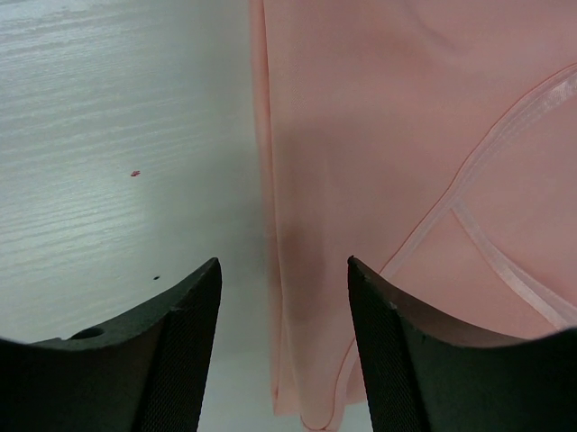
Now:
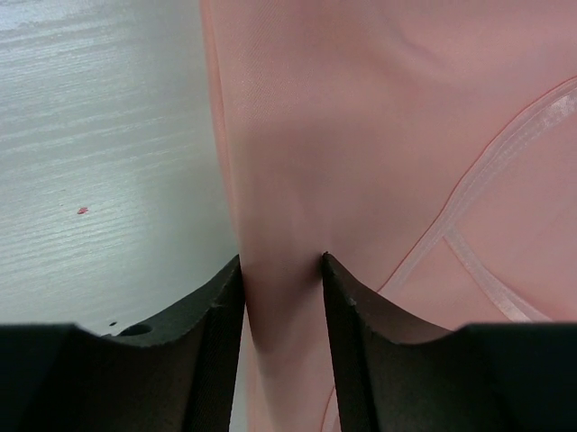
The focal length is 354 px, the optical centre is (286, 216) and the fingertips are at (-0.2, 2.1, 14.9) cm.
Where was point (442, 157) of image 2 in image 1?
[452, 135]
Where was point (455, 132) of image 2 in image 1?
[464, 113]
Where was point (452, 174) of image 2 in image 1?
[460, 153]
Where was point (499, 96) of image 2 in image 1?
[506, 81]
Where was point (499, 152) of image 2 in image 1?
[503, 133]
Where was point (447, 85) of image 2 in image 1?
[459, 70]
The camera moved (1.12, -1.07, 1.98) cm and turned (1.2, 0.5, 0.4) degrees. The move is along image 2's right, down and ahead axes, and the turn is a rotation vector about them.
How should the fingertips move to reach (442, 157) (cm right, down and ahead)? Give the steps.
Same point in image 1: (452, 135)
Lens distortion: small
Without the rotation = (452, 135) rotated by (-1.2, -0.5, -0.4) degrees = (447, 142)
Disparity in y = 142 - 157 = -15 px
Pixels from centre = 142 - 216 = -74 px
Depth = (focal length * move down - pixels from centre * move ahead) / disparity = (354 * (-1.07) - (-74) * 1.98) / (-15) = (-378.78 - (-146.52)) / (-15) = -232.26 / (-15) = 15.5 cm
Right of the camera = (x - centre x) * depth / focal length = (442 - 286) * 15.5 / 354 = 6.8 cm
Down from the camera = (y - centre y) * depth / focal length = (157 - 216) * 15.5 / 354 = -2.6 cm
From the fingertips = (right, down, depth) - fingertips = (6.8, -2.6, 15.5) - (-0.2, 2.1, 14.9) = (7.0, -4.7, 0.6) cm
Is that point where the fingertips would close? no
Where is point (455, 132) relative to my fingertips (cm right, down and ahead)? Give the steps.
Same point in image 1: (464, 113)
Lens distortion: small
Without the rotation = (464, 113) rotated by (-1.2, -0.5, -0.4) degrees = (458, 120)
Disparity in y = 120 - 132 = -12 px
Pixels from centre = 120 - 216 = -96 px
Depth = (focal length * move down - pixels from centre * move ahead) / disparity = (354 * (-1.07) - (-96) * 1.98) / (-12) = (-378.78 - (-190.08)) / (-12) = -188.7 / (-12) = 15.7 cm
Right of the camera = (x - centre x) * depth / focal length = (455 - 286) * 15.7 / 354 = 7.5 cm
Down from the camera = (y - centre y) * depth / focal length = (132 - 216) * 15.7 / 354 = -3.7 cm
From the fingertips = (right, down, depth) - fingertips = (7.5, -3.7, 15.7) - (-0.2, 2.1, 14.9) = (7.7, -5.8, 0.8) cm
Is that point where the fingertips would close? no
